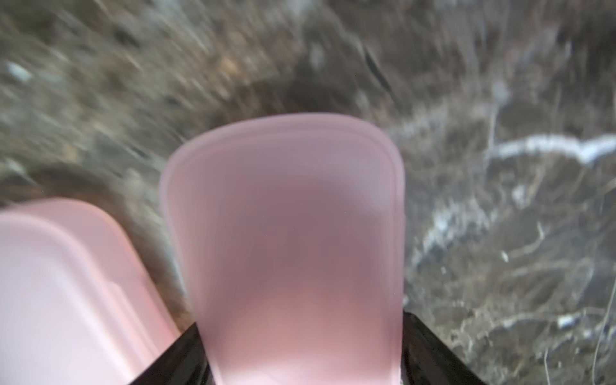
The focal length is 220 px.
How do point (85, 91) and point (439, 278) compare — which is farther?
point (439, 278)

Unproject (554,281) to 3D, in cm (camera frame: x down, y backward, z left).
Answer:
(3.7, -10.1, -11.7)

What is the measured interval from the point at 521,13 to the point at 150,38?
4.64 inches

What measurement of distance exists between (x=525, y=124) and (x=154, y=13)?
0.131 m

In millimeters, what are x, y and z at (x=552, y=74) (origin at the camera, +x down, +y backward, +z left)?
(-39, -75, -86)

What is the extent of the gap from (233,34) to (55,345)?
0.474ft

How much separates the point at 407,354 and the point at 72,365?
0.494 ft

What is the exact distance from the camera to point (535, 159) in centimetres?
8.4

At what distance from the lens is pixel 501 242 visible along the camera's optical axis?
0.307 feet

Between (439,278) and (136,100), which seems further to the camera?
(439,278)

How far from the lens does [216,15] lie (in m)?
0.066

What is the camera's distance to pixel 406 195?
0.280 feet

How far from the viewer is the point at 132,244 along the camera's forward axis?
86 millimetres

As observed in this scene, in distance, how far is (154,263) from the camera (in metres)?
0.089

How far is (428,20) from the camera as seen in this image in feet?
0.225

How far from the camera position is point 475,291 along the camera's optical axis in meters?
0.100
